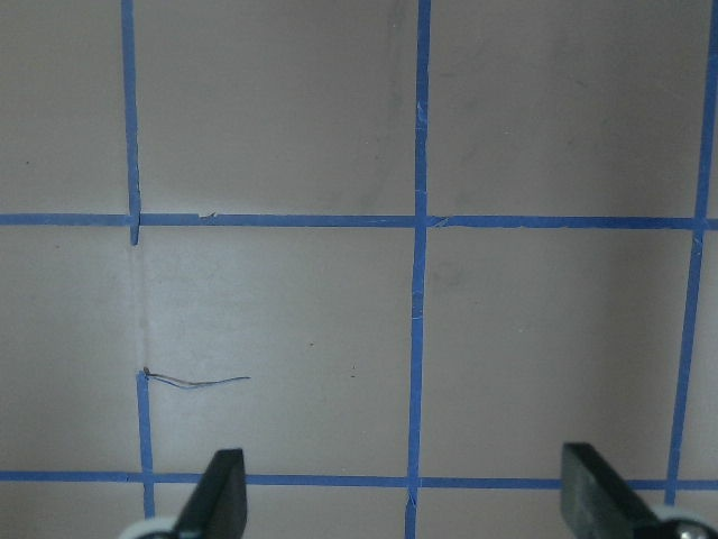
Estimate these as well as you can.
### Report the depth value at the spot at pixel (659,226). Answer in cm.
approx. 44.5 centimeters

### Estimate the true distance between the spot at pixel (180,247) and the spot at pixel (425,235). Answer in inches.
approx. 8.4 inches

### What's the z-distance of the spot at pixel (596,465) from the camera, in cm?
approx. 12.9 centimeters

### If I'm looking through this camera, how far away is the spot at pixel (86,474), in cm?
approx. 48.7 centimeters

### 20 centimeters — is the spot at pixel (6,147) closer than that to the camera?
no

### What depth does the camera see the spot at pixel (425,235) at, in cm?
approx. 44.9 centimeters

